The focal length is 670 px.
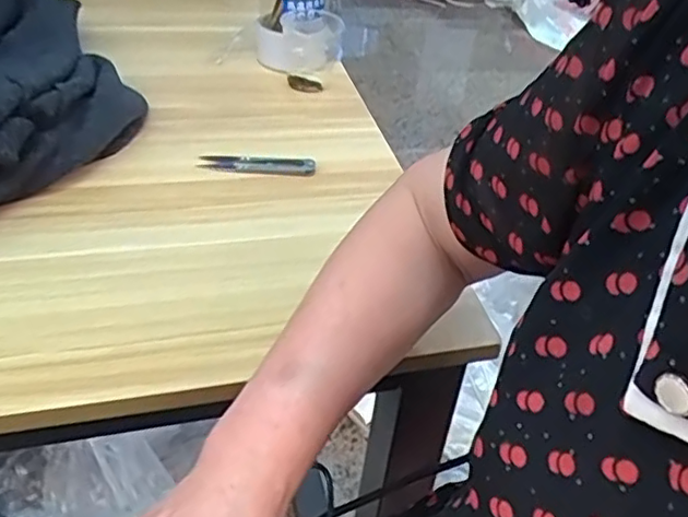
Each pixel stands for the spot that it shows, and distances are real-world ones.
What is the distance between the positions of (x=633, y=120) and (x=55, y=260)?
0.41m

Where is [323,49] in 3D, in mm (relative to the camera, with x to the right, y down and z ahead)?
(-23, -242, 771)

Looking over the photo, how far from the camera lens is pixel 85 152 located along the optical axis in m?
0.57

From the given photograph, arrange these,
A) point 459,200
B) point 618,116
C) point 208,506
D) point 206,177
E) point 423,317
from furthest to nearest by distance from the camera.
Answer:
point 206,177 → point 423,317 → point 459,200 → point 208,506 → point 618,116

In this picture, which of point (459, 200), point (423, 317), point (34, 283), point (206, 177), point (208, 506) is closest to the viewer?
point (208, 506)

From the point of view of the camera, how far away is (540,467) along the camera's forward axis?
0.772 ft

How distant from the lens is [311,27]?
2.467 ft

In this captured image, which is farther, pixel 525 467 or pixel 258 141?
pixel 258 141

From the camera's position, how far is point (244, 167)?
0.60 meters

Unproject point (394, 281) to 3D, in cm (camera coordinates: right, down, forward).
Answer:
(2.7, 1.2, 35.6)

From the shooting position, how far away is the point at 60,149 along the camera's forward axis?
21.52 inches

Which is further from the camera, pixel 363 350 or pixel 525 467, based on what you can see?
pixel 363 350

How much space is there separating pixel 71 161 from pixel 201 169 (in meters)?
0.10

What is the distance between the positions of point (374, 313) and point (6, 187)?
325 millimetres

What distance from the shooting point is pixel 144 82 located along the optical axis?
2.310 feet

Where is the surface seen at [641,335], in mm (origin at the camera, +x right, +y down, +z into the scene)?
(92, 24, 205)

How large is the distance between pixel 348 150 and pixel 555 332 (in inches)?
16.90

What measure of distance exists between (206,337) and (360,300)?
0.14 m

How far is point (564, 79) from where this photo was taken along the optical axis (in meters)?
0.27

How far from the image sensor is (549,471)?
0.23 metres

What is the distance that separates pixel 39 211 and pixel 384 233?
30.2 cm

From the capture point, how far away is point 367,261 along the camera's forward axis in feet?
1.18

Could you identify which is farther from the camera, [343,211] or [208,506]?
[343,211]
